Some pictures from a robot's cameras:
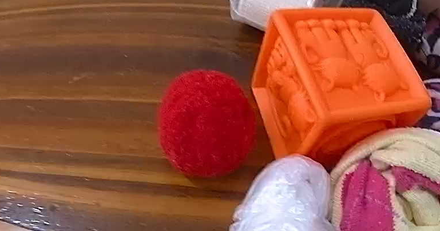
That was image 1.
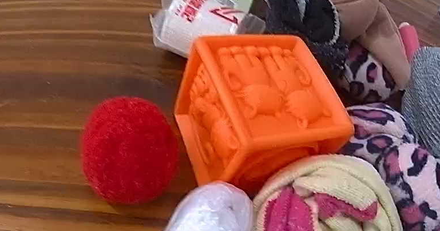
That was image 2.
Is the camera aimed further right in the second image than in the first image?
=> yes
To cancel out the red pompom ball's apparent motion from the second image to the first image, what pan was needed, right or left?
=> right
